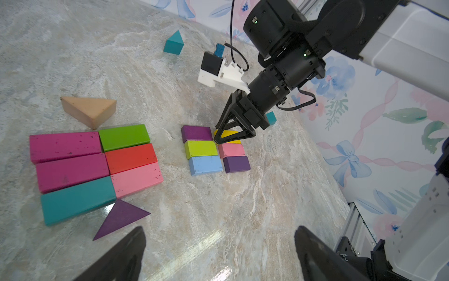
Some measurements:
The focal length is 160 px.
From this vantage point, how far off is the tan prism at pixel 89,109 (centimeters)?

19.9

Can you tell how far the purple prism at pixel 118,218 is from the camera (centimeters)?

17.4

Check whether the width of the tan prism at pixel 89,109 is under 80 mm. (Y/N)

Y.

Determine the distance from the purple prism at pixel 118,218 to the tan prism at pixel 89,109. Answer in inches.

5.2

